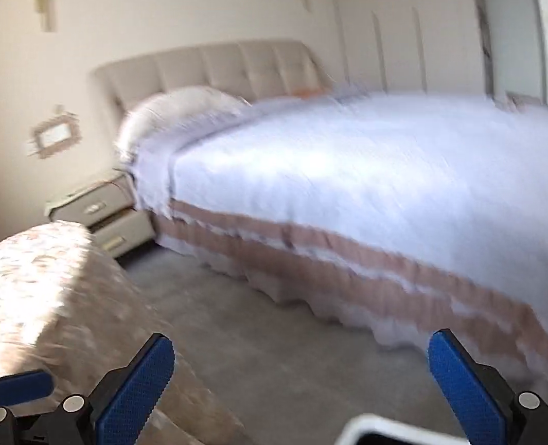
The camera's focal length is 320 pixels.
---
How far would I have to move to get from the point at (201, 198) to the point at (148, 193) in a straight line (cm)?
43 centimetres
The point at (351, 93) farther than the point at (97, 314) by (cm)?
176 centimetres
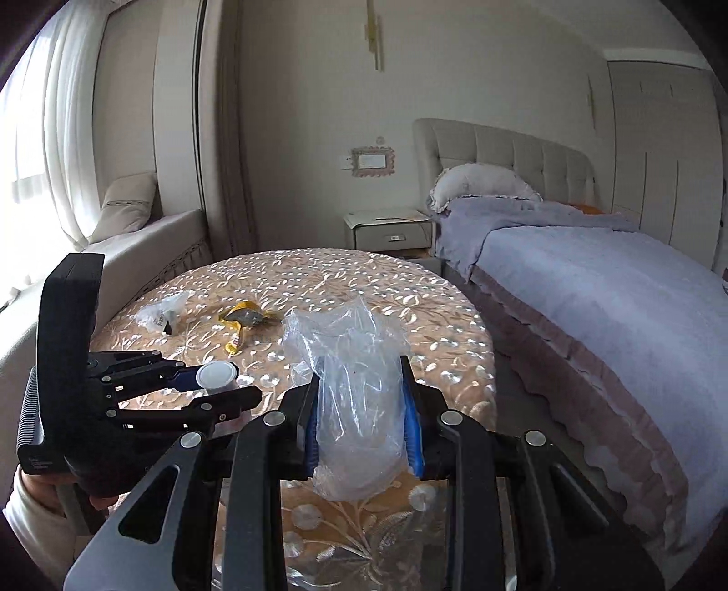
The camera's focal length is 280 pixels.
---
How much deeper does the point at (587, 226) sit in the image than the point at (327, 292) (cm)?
69 centimetres
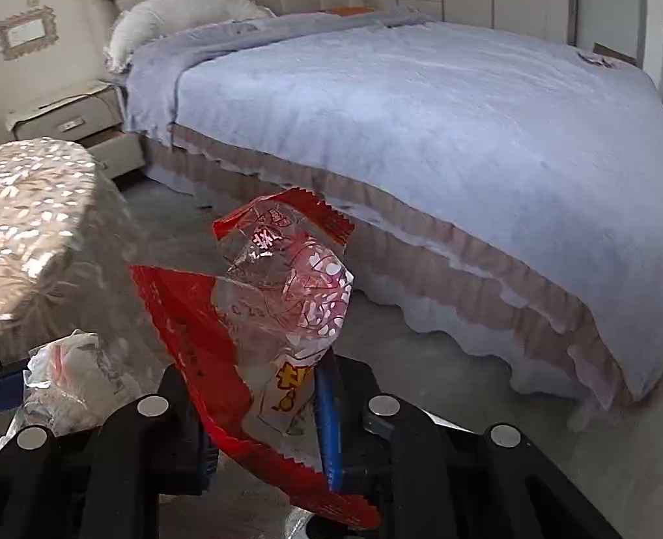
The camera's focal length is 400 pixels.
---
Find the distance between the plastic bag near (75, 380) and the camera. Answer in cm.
12 centimetres
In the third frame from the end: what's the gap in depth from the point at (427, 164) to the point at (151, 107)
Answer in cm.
102 centimetres
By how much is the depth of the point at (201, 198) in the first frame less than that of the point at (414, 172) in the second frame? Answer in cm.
61 centimetres
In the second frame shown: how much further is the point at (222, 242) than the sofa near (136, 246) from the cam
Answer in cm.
56 centimetres
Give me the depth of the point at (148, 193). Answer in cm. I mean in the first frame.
136 centimetres
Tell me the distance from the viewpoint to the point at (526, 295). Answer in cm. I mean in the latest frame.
60 centimetres
